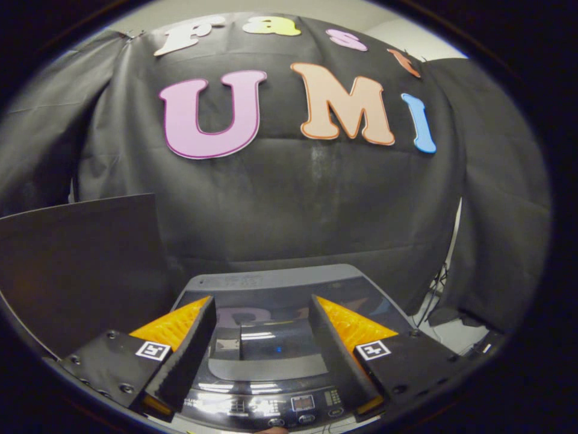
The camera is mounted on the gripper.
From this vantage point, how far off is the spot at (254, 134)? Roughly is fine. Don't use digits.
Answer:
Twenty-seven centimetres.
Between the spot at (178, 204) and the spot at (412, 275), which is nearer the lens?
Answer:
The spot at (178, 204).
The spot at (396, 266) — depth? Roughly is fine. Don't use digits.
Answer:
Thirty-eight centimetres.
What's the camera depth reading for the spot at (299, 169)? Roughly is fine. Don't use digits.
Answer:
Thirty centimetres.
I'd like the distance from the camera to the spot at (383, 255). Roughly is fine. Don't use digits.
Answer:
Thirty-six centimetres.
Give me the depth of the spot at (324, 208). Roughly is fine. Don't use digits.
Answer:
Thirty-two centimetres.
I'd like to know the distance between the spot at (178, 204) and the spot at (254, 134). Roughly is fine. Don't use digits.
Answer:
Eighteen centimetres.
